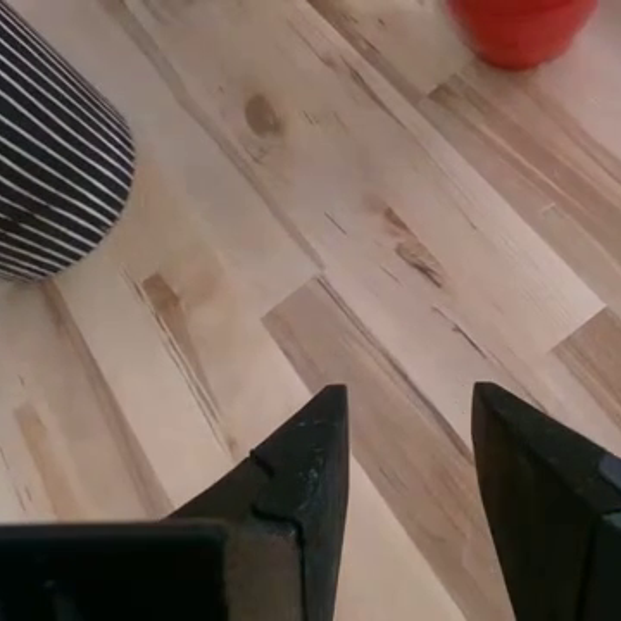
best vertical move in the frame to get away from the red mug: down
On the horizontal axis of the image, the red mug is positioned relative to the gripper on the right.
